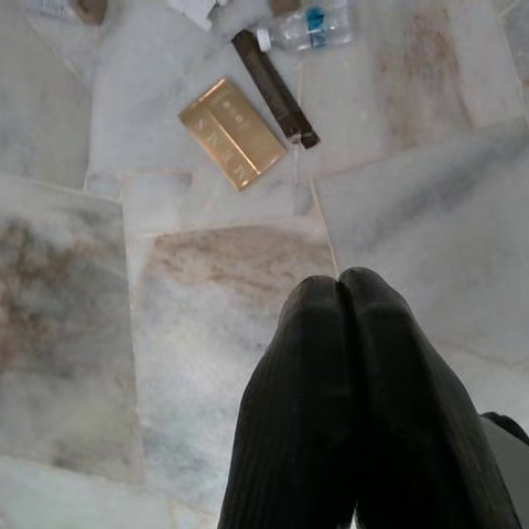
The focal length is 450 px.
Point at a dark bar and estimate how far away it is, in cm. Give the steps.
Location: (274, 89)
Opposite edges: (238, 33), (309, 148)
Apparent size = sqrt((309 - 238)^2 + (148 - 33)^2) = 135 px
True size: about 18.3 cm
Depth = focal length * true size / apparent size = 450 * 18.3 / 135 = 61.0 cm
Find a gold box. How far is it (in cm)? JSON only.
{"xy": [230, 132], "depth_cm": 63.5}
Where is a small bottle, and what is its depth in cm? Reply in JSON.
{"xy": [311, 22], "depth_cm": 60.9}
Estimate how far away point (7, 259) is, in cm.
69.2
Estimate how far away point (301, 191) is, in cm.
64.3
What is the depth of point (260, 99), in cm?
63.4
